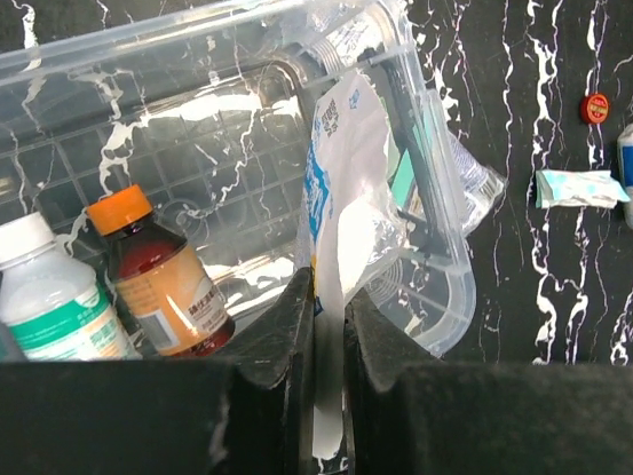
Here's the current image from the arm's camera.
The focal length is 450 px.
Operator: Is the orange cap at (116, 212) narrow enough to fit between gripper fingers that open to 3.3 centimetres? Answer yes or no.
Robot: yes
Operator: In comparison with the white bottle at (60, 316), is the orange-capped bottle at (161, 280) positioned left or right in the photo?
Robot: right
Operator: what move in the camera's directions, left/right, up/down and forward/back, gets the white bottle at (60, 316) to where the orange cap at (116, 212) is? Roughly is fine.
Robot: right 2 centimetres, up 5 centimetres, forward 1 centimetre
